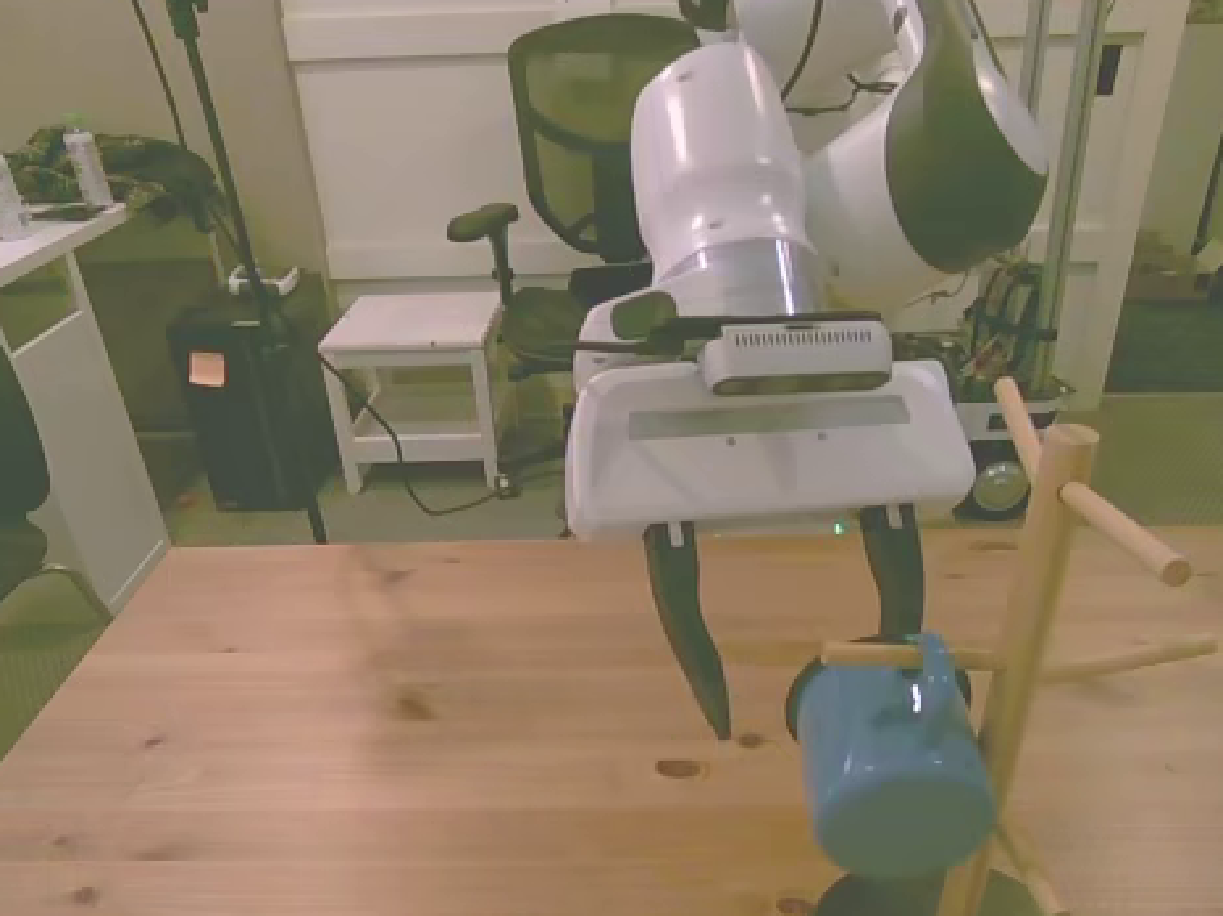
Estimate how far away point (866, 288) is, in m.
0.564
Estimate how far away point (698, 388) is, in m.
0.497
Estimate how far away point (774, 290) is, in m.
0.489
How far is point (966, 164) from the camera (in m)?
0.500
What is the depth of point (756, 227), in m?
0.497
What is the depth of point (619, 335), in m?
0.483
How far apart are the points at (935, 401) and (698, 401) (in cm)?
12.0
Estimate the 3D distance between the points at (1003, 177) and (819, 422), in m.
0.149
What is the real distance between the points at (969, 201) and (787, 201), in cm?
8.8
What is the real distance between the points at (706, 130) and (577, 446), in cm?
17.5
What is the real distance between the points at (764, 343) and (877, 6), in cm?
26.9
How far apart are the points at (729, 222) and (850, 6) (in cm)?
23.9
